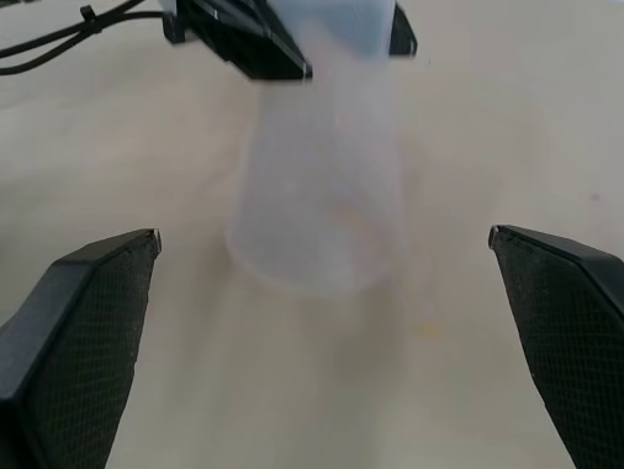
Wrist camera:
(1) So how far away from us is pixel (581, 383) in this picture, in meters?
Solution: 0.072 m.
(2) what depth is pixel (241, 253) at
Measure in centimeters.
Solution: 28.0 cm.
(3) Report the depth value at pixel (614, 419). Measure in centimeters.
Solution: 6.6 cm.
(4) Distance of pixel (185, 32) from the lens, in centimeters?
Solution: 20.6 cm.
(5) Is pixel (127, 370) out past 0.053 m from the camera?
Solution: Yep.
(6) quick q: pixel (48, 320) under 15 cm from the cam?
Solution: Yep.
